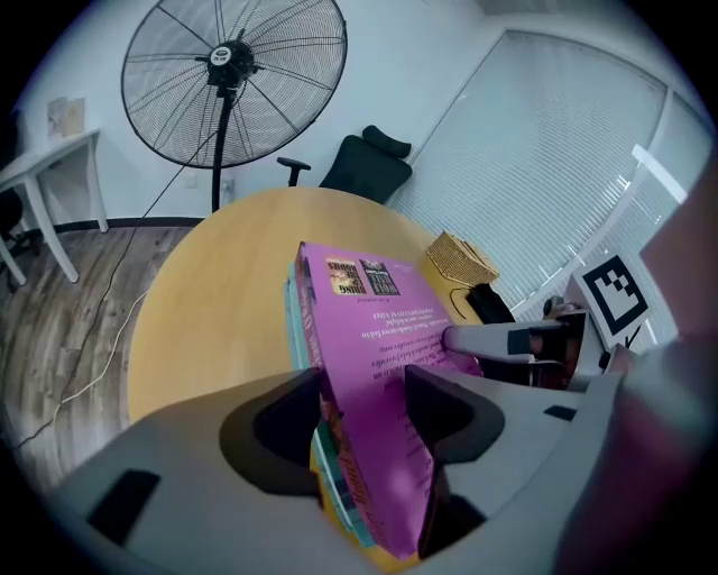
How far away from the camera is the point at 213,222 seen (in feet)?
0.60

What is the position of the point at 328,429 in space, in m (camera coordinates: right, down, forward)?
(-0.023, 0.102, 0.099)

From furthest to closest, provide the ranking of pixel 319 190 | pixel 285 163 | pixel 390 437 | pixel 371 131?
1. pixel 371 131
2. pixel 285 163
3. pixel 319 190
4. pixel 390 437

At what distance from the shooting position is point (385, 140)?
90.2 centimetres

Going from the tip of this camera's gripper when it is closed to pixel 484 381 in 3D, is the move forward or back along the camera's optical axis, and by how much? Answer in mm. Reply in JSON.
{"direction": "back", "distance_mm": 53}

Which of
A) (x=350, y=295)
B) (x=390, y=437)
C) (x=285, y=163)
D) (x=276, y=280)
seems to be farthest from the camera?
(x=285, y=163)

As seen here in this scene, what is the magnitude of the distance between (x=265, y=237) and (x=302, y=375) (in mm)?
207

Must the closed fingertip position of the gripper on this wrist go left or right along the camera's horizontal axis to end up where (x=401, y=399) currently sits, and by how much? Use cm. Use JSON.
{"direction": "right", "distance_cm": 2.1}

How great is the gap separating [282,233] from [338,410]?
24.0cm

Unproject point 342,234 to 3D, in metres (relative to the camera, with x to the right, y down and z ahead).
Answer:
(-0.033, -0.102, 0.321)

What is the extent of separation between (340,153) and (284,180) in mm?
424

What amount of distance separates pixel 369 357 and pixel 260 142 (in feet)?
2.51

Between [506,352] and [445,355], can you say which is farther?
[445,355]

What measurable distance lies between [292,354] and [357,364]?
0.235 feet

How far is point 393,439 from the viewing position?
0.265 feet

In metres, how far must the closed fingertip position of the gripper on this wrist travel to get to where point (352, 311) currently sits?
0.04

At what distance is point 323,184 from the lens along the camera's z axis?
1.01m

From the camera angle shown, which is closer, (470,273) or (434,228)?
(470,273)

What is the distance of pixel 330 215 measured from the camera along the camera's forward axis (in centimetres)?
35.2

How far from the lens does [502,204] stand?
0.60m

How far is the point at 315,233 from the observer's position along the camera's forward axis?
280mm

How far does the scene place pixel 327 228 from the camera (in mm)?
307

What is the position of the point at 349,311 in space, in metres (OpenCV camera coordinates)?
(-0.008, 0.018, 0.122)

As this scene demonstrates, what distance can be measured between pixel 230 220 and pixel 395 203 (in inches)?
44.42

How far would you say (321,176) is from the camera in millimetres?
1065

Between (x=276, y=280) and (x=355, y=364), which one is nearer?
(x=355, y=364)

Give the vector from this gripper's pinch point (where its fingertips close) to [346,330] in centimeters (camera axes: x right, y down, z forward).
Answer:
(-1.7, -2.4, 0.0)
